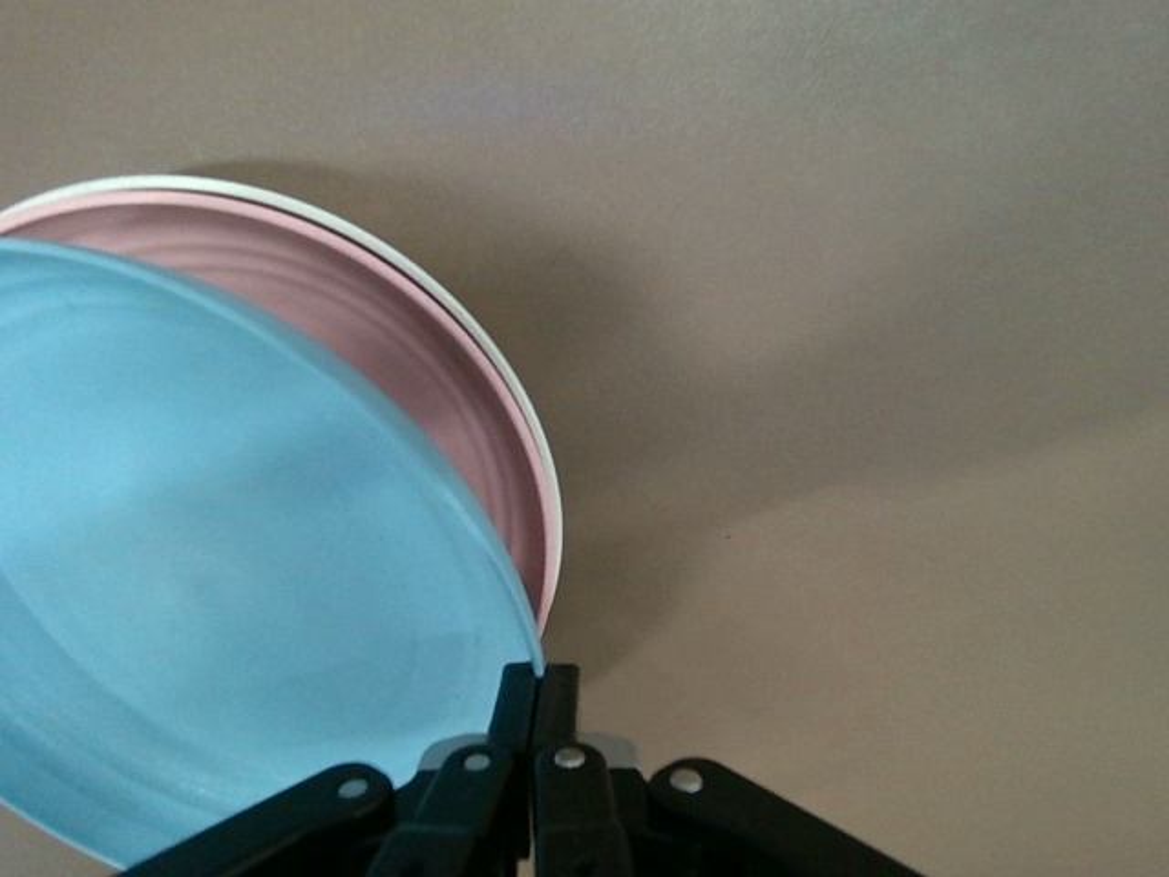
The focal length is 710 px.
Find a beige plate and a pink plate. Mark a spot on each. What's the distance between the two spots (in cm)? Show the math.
Beige plate: at (165, 179), depth ≈ 18.5 cm
Pink plate: at (395, 340), depth ≈ 19.0 cm
Offset in the image plane ≈ 7.3 cm
Depth offset = 19.0 − 18.5 = 0.5 cm
Distance = √(offset in the image plane² + depth offset²) = √(7.3² + 0.5²) = 7.3 cm
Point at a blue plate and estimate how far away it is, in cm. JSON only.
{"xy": [220, 567], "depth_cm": 17.5}
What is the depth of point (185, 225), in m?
0.177
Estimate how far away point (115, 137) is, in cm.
19.1
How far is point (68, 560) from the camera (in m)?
0.176
